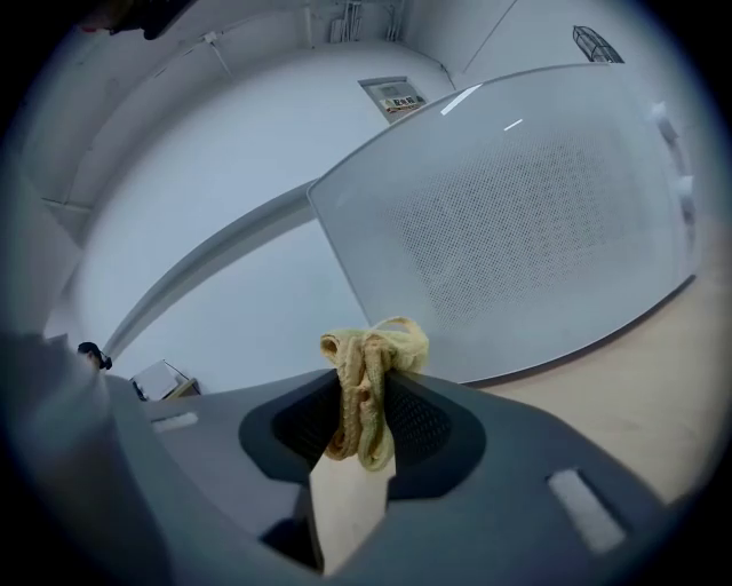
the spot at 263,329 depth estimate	104.1 cm
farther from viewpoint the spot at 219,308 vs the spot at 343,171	The spot at 219,308
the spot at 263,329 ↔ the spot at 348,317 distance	57.9 cm
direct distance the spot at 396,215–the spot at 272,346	122.6 cm
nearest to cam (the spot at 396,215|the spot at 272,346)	The spot at 396,215
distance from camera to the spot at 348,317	110.8 cm
